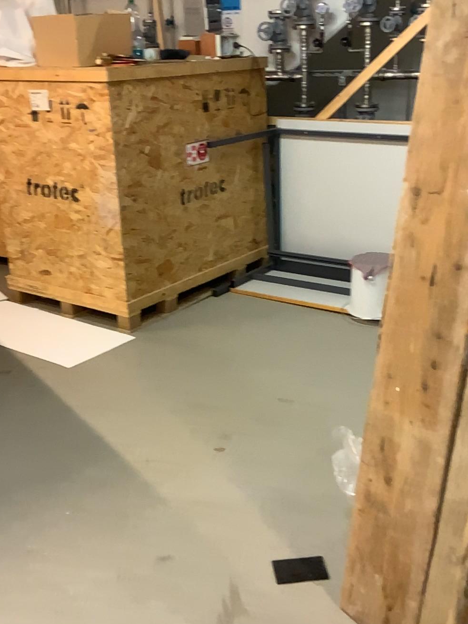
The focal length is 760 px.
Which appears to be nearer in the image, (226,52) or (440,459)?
(440,459)

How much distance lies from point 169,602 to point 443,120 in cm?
149

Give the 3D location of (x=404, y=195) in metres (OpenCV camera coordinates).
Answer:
(0.42, -0.28, 1.83)

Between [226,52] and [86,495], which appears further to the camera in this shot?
[226,52]

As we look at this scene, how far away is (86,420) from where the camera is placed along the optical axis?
3.20 metres

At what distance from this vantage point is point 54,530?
8.18 feet

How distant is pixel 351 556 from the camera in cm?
207

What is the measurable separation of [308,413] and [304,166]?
2.15 m

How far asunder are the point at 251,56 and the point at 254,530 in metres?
3.28

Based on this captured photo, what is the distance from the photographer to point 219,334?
4.04 meters

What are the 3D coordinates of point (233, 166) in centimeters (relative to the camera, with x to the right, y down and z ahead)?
(0, -91, 470)

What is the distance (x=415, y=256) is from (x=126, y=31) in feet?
9.04

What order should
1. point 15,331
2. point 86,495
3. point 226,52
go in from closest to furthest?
1. point 86,495
2. point 15,331
3. point 226,52

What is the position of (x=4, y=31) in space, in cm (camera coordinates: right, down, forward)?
(-123, -150, 403)

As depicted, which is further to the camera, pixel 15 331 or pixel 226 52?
pixel 226 52

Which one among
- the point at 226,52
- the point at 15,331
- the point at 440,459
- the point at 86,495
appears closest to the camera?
the point at 440,459

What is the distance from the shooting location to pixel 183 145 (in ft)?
14.1

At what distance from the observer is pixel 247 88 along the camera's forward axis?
4676 millimetres

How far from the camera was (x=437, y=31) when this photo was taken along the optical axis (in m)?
1.69

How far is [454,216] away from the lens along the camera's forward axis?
1.68 metres

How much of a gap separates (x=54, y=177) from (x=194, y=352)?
4.13 feet

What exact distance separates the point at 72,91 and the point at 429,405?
9.12 ft

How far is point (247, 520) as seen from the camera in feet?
8.25
